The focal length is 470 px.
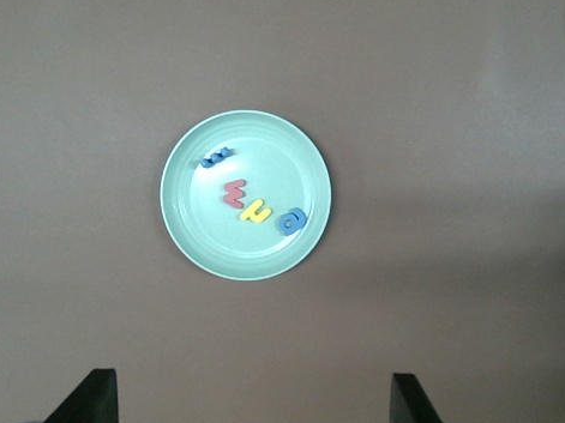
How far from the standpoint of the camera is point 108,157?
1.857ft

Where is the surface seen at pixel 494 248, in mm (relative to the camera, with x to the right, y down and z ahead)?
(266, 47, 578)

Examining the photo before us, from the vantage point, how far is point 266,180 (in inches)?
22.11

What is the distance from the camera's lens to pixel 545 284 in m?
0.583

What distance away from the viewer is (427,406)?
0.410 feet

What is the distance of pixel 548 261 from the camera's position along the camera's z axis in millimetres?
580

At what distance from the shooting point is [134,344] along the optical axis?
58.7 centimetres

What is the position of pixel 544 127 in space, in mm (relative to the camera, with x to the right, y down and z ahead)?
(320, -103, 565)

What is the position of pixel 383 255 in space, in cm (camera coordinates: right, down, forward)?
(12.5, 5.5, 57.8)

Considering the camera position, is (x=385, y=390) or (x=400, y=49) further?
(x=385, y=390)

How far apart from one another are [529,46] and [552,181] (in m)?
0.167

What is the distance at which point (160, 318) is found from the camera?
22.99 inches

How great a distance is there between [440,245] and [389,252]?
65 mm

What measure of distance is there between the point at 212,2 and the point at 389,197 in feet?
1.027

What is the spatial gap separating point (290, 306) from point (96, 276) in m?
0.246

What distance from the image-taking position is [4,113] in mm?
561

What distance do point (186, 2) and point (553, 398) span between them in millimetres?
680

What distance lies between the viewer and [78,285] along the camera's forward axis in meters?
0.580

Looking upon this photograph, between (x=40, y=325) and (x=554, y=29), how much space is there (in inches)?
28.79
